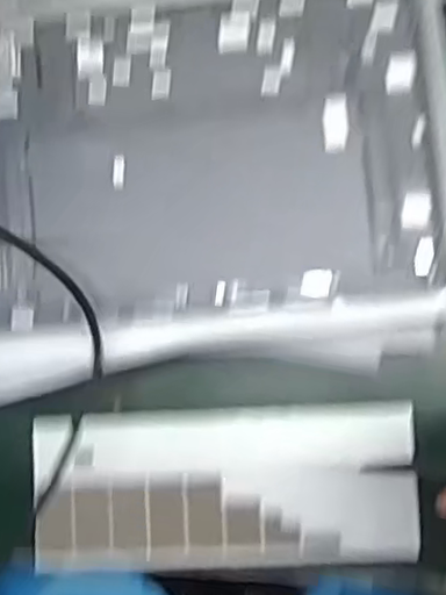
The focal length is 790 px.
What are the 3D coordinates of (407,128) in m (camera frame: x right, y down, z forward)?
(0.096, -0.088, 0.408)

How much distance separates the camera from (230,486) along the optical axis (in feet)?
1.493

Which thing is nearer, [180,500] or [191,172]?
[191,172]

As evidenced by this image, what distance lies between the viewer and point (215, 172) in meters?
0.415

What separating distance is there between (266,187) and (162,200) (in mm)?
56

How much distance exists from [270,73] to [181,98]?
0.049 metres

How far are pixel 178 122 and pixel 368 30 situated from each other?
11.1cm

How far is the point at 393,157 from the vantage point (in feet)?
1.340

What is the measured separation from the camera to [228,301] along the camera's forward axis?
1.335 feet

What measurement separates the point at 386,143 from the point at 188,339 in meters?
0.145

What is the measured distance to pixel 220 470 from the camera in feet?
1.497

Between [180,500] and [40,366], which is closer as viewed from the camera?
[40,366]

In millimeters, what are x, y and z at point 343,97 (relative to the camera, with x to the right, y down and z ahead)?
(63, -106, 412)

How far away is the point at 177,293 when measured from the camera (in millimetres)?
408

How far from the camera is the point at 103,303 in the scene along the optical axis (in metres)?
0.409

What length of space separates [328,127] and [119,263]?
131 mm

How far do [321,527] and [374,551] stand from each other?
32 mm

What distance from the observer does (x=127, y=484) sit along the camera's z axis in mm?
459

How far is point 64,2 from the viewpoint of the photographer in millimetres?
422

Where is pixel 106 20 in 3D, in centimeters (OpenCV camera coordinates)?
(-6.3, -14.9, 42.0)
